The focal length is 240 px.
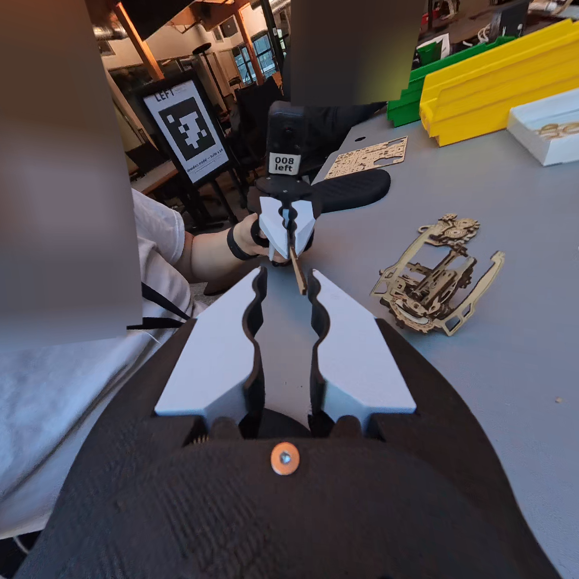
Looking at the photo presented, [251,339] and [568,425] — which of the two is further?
[568,425]

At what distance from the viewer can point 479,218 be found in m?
0.31

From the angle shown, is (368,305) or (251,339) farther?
(368,305)

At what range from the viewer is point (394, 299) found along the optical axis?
22.2 centimetres

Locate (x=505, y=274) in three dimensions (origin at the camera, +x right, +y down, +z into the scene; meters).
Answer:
(0.212, -0.014, 0.238)

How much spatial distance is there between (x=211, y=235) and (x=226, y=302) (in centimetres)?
41.8

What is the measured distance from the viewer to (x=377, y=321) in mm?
92

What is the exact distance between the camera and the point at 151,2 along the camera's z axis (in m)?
4.13

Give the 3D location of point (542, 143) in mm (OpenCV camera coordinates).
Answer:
(348, -201, 334)

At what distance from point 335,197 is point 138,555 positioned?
0.49 metres

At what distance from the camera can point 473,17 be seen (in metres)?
1.78

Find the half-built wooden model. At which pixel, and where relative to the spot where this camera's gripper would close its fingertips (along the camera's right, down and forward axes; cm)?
(438, 279), offset (13.9, 0.4, 7.0)

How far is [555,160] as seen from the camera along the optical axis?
0.33m

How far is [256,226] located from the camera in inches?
12.29

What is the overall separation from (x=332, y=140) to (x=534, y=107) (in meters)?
0.72

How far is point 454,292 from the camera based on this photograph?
205mm

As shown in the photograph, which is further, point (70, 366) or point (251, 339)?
point (70, 366)

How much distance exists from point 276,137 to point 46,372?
0.34 m
